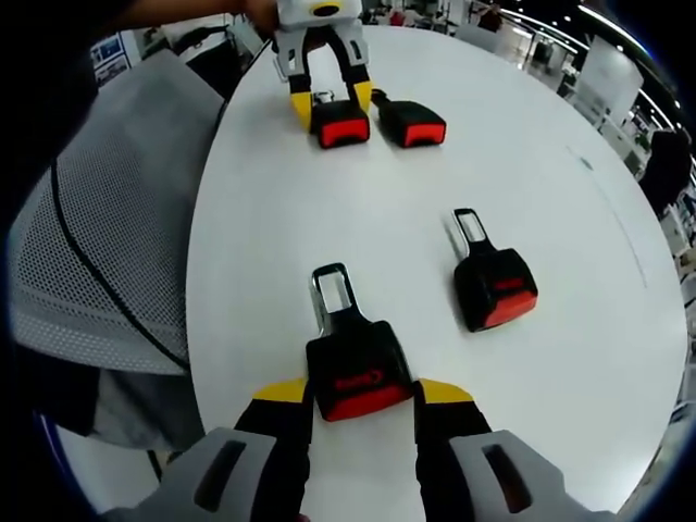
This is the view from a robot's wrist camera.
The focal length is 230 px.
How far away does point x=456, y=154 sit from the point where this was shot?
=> 0.209 m.
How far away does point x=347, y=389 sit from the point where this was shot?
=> 0.106 m.
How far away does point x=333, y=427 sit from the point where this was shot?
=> 0.115 m.
